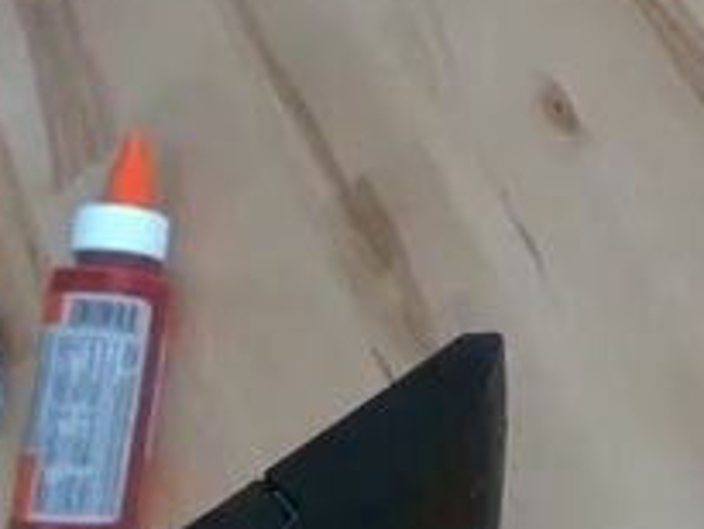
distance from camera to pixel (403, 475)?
Around 0.078 m.
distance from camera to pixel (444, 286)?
Around 0.330 m.
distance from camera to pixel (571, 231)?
Around 0.314 m.
